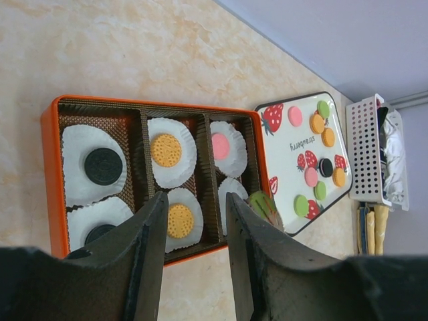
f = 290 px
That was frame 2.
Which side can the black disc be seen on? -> Left.
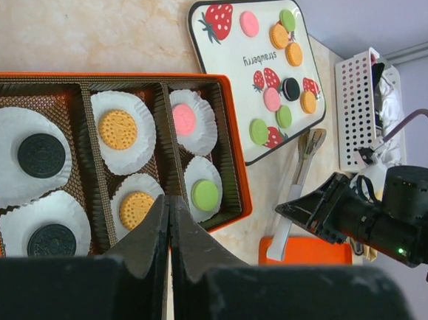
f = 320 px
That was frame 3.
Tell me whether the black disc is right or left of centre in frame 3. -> Left.
